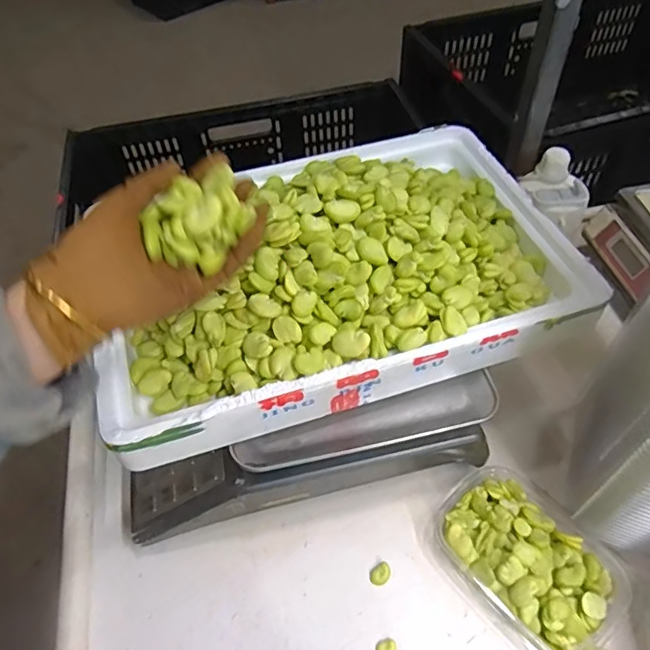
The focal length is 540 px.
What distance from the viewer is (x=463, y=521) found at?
1.662 feet

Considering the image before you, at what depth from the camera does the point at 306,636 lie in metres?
0.480

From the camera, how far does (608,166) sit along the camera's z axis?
0.867 meters

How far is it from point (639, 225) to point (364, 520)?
50.0cm

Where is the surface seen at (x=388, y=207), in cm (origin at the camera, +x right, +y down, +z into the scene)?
(5.7, -10.7, 48.8)

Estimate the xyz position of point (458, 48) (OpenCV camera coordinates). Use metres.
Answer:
(0.258, -0.534, 1.043)

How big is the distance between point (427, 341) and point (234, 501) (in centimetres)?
21.9

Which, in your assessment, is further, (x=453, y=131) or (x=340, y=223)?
(x=453, y=131)

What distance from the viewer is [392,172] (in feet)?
1.752

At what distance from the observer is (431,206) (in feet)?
1.656

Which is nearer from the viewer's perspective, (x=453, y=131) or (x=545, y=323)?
(x=545, y=323)

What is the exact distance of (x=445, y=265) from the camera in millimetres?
470

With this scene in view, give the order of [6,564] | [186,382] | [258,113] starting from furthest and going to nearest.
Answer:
[6,564] → [258,113] → [186,382]

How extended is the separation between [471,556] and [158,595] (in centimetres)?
29.3

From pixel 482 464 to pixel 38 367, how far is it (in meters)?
0.418

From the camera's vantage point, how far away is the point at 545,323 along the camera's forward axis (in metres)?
0.467

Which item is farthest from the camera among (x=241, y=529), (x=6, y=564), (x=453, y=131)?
(x=6, y=564)

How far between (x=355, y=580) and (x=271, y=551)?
3.33 inches

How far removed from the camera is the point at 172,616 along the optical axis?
1.618ft

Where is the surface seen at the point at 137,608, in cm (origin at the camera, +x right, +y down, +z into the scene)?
(-17.3, 26.1, 49.7)

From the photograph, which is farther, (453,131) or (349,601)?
(453,131)

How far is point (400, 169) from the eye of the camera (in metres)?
0.538

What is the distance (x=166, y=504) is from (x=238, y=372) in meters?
0.160
